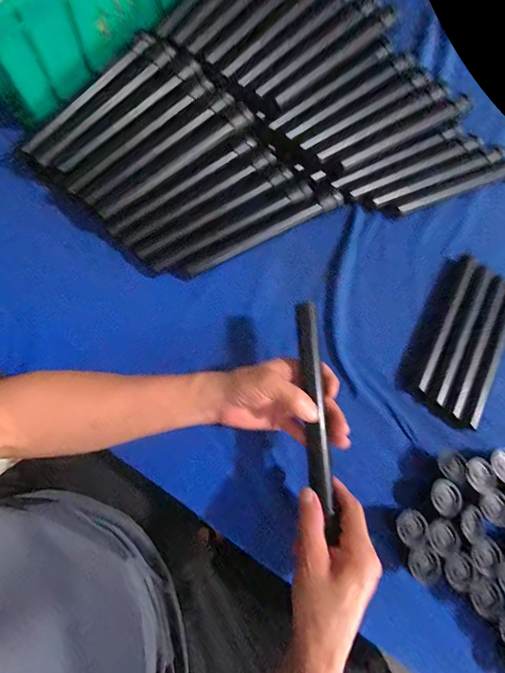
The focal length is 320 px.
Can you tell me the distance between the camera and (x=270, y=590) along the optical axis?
427mm

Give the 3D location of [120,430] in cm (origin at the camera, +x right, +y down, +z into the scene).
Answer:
(-13.8, 9.8, 33.5)

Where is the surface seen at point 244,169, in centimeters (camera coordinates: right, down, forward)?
(-1.2, -23.8, 45.8)

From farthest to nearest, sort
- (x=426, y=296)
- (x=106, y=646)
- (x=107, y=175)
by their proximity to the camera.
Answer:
(x=426, y=296) > (x=107, y=175) > (x=106, y=646)

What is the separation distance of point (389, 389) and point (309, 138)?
372mm

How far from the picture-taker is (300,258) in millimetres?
448

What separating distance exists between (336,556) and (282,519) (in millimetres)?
98

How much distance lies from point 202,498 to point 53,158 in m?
0.467

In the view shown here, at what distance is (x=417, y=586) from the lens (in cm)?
35.1

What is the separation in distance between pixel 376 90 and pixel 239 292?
1.239 ft

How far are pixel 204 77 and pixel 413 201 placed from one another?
35.1cm

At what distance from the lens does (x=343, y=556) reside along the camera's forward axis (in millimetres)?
277

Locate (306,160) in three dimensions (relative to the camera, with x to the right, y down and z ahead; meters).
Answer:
(0.079, -0.256, 0.465)

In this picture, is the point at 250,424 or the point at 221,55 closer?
the point at 250,424

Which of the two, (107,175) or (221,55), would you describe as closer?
(107,175)

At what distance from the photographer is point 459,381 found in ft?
1.349

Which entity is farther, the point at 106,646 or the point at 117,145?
the point at 117,145

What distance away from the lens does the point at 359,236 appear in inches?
18.48

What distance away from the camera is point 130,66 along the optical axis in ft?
1.444

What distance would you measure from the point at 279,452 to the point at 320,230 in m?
0.306

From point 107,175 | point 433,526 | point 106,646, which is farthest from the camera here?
point 107,175

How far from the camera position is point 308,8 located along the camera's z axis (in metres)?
0.475

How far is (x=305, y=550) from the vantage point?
0.281m
